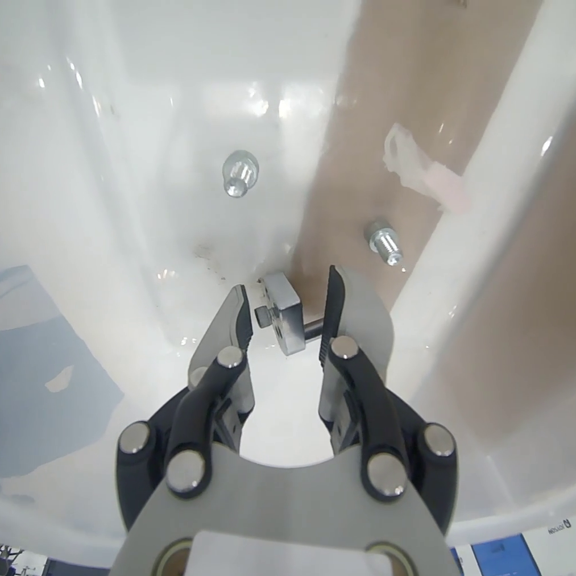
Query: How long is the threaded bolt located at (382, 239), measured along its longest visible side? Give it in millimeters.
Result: about 23 mm
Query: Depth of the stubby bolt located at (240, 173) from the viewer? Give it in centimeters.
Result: about 9.9 cm
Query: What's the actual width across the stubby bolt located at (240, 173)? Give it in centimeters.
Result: about 1.3 cm
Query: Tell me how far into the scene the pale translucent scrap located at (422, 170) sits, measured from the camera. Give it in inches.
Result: about 4.1 in
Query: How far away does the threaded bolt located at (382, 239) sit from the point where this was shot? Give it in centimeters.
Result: about 12.0 cm
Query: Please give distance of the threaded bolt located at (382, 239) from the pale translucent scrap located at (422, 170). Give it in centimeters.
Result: about 3.0 cm
